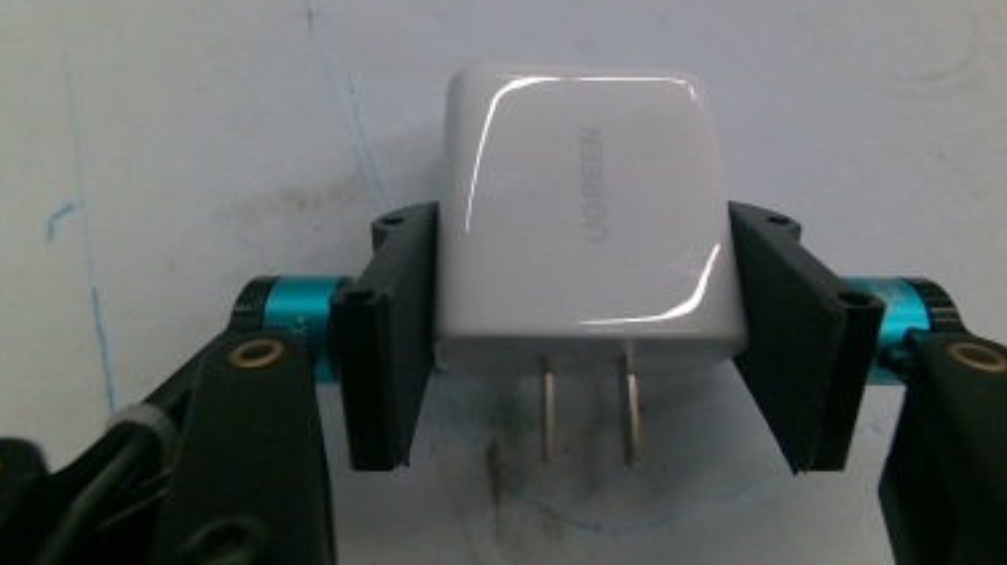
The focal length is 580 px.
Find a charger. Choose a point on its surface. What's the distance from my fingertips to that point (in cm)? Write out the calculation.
Where the fingertips would meet: pixel (577, 282), depth ~ 11.4 cm
Charger: pixel (587, 261), depth ~ 8.2 cm
Ahead = object depth - fingertip depth = 8.2 - 11.4 = -3.2 cm
Right of the fingertips ~ -0.1 cm
Down from the fingertips ~ -0.5 cm
Total distance = sqrt(ahead**2 + right**2 + down**2) = sqrt((-3.2)**2 + (-0.1)**2 + (-0.5)**2) = 3.2 cm
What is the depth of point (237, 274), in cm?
10.9
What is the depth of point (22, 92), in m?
0.12
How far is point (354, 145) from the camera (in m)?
0.12
